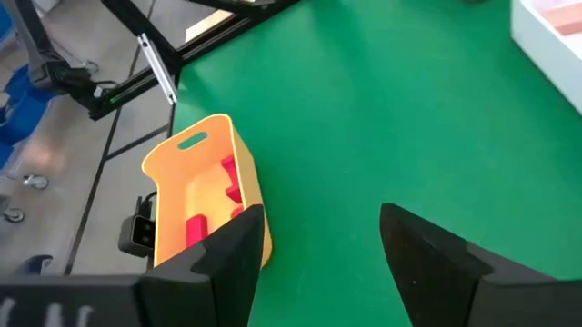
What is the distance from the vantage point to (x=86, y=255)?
85.64 inches

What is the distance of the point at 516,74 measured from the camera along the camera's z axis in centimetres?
31.3

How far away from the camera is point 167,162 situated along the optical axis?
16.31 inches

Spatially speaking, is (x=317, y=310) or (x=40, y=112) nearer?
(x=317, y=310)

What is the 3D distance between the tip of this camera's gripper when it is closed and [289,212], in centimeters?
24.9

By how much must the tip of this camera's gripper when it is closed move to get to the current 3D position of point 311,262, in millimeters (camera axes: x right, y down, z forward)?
(9, 84, 201)

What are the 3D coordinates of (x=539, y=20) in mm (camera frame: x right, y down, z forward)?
(234, -138, 276)

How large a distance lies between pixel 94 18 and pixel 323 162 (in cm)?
524.8

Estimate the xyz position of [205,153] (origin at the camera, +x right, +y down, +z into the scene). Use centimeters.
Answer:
(-12.7, -1.8, 42.7)

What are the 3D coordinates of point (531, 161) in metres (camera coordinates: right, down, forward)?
(0.218, -0.004, 0.265)

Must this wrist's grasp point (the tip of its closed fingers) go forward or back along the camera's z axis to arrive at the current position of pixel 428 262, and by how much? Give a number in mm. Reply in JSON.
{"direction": "back", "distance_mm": 36}

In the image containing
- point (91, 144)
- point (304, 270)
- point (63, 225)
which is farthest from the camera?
point (91, 144)

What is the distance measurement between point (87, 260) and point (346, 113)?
248.3 centimetres

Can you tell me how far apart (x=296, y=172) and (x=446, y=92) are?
0.20 meters

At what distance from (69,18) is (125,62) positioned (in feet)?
7.62

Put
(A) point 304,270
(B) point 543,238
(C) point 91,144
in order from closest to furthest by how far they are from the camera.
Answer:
(B) point 543,238, (A) point 304,270, (C) point 91,144

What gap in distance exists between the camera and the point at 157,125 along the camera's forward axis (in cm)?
265.4

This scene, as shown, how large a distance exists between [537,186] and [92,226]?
281.3cm

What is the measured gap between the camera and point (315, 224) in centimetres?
33.1

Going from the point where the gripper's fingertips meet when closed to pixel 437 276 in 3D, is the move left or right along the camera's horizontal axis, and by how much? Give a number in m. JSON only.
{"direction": "right", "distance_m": 0.024}

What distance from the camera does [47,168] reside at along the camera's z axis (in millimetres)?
3295

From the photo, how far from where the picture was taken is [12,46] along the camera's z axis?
3447 millimetres

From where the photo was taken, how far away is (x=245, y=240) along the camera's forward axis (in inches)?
3.07

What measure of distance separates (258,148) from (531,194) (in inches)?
12.58

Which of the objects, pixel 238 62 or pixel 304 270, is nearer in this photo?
pixel 304 270

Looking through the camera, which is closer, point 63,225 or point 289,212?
point 289,212

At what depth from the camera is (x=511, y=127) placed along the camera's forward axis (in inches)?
11.34
